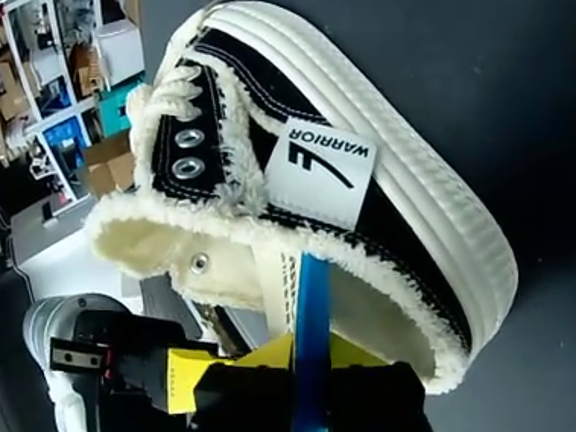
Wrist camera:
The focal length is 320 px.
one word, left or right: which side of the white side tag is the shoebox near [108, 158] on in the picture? Left.
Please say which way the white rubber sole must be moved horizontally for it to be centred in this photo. Left.
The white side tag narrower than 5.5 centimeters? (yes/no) Yes.
